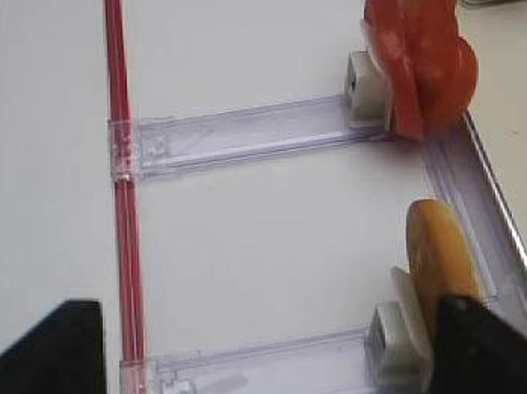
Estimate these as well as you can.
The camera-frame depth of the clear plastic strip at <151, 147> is 41.3 cm.
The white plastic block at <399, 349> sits 30.1 cm from the camera.
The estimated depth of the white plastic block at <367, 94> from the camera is 39.0 cm.
